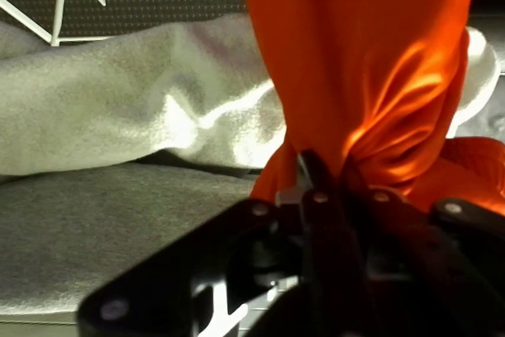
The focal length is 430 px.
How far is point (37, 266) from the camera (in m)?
0.300
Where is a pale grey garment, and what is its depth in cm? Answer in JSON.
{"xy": [13, 250], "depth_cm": 30.4}
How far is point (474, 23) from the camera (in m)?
0.649
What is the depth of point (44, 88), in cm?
31.5
